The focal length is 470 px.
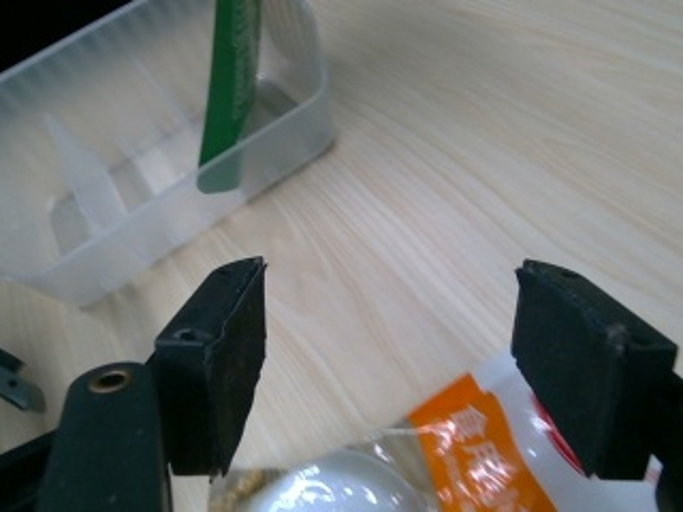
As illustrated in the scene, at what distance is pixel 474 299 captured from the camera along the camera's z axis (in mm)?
242

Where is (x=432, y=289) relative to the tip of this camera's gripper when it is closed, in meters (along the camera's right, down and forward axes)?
(0.040, 0.011, 0.139)

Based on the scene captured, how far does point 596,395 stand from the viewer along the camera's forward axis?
7.2 cm

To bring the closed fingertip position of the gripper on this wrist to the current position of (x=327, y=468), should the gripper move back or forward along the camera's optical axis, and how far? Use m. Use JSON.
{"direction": "forward", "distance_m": 0.065}

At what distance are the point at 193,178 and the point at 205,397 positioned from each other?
22.5 centimetres

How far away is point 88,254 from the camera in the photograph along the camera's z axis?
26.7 cm

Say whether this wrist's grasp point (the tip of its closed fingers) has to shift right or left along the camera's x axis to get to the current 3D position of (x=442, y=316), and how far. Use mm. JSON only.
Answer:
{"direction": "right", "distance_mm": 43}

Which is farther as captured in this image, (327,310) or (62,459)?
(327,310)

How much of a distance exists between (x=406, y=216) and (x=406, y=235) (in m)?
0.01

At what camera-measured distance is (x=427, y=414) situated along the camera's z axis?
0.625ft

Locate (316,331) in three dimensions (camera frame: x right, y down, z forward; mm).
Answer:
(-13, 42, 255)

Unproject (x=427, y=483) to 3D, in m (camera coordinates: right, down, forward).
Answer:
(0.033, 0.087, 0.177)

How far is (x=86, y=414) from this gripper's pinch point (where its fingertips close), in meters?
0.07

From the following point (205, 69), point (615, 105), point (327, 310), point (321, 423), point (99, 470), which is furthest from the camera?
point (205, 69)

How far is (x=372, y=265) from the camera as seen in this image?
0.884 ft

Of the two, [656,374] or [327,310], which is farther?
[327,310]

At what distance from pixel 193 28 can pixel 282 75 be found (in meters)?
0.07

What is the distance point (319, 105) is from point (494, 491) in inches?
9.01

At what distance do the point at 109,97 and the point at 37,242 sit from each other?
120 millimetres

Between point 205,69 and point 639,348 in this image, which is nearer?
point 639,348

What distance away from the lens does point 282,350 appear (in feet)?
0.83

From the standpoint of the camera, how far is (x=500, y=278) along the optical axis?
0.24 m

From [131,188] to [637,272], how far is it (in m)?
0.34

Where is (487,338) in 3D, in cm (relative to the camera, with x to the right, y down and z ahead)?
(7.3, 4.1, 22.9)

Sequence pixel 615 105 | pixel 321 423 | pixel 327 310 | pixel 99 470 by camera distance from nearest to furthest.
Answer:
pixel 99 470 < pixel 321 423 < pixel 327 310 < pixel 615 105

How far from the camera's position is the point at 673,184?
250mm

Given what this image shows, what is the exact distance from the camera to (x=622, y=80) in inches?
11.87
